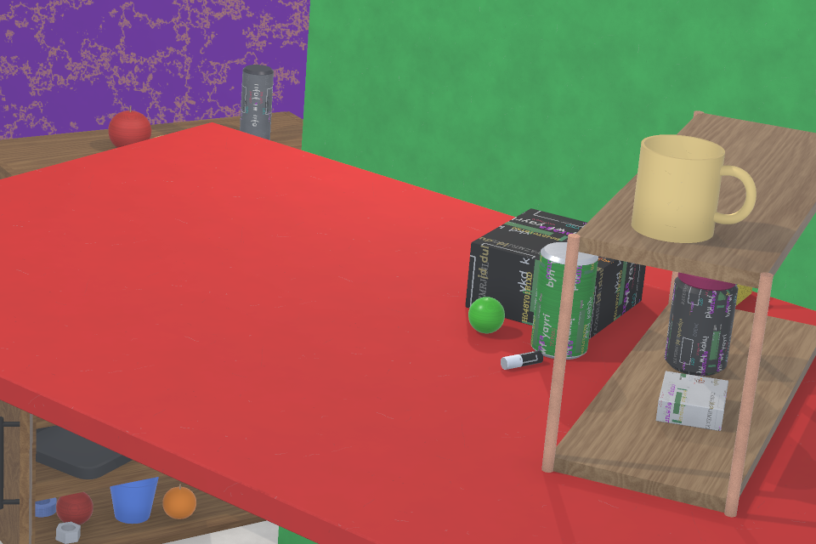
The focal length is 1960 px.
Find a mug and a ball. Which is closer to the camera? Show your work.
Mug: pixel (683, 189), depth ~ 186.9 cm
Ball: pixel (486, 314), depth ~ 227.1 cm
Depths: 186.9 < 227.1
Closer: mug
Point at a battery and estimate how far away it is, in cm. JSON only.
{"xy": [521, 359], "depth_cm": 220.4}
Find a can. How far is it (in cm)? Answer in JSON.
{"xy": [552, 300], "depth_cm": 221.6}
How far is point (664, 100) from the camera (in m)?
2.78
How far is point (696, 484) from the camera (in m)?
1.94
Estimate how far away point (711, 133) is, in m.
2.25
